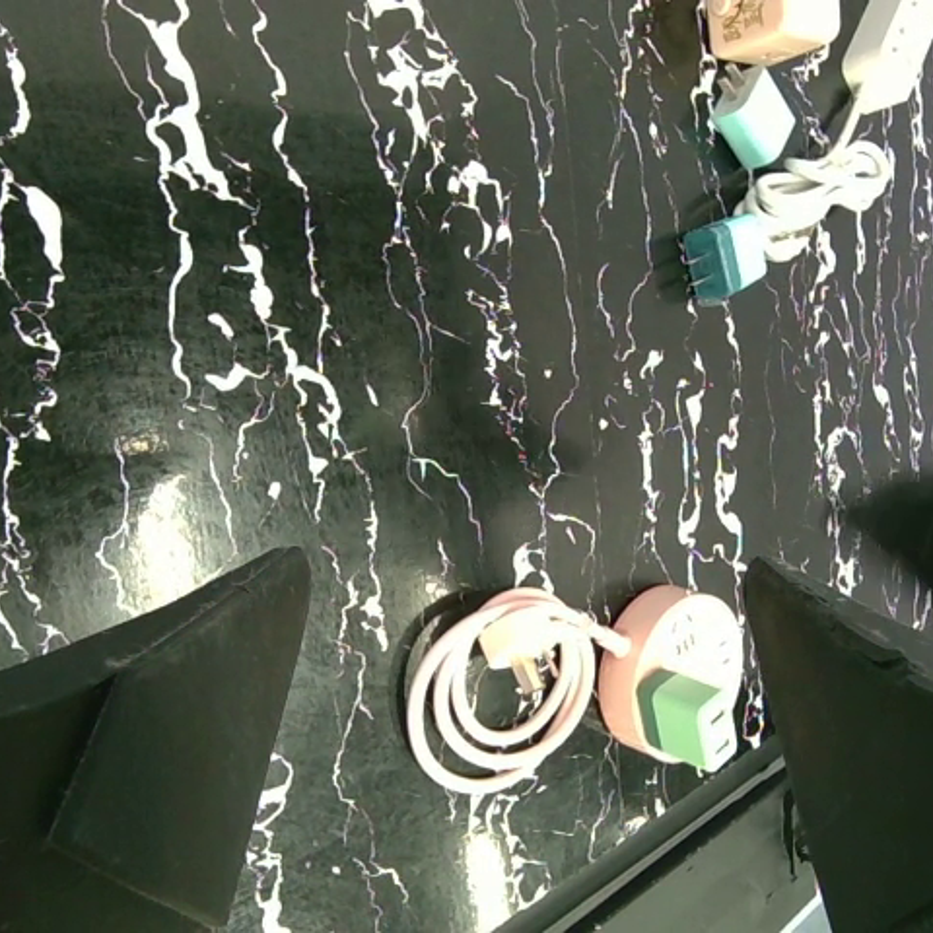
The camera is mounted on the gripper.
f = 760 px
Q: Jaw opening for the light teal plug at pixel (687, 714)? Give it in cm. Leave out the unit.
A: 5.2
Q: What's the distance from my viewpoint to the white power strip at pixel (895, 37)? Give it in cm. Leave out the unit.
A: 54.5
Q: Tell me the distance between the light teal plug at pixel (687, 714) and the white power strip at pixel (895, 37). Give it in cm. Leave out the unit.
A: 50.2
